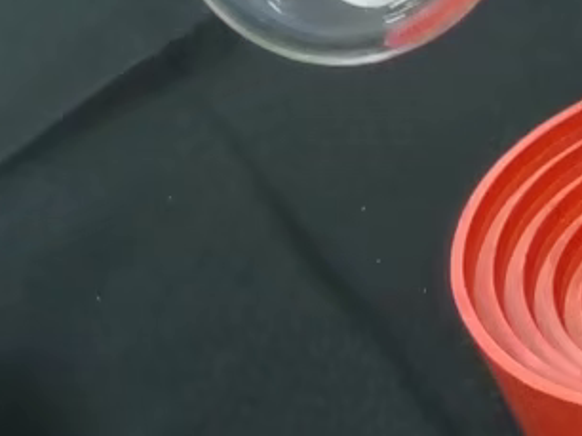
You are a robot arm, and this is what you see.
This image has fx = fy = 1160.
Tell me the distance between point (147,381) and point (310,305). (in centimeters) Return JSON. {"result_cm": 5.5}
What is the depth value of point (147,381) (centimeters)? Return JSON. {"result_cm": 35.1}
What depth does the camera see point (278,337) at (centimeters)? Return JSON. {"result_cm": 34.2}
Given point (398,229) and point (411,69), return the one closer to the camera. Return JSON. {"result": "point (398,229)"}
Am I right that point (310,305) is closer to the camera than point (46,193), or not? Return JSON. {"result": true}
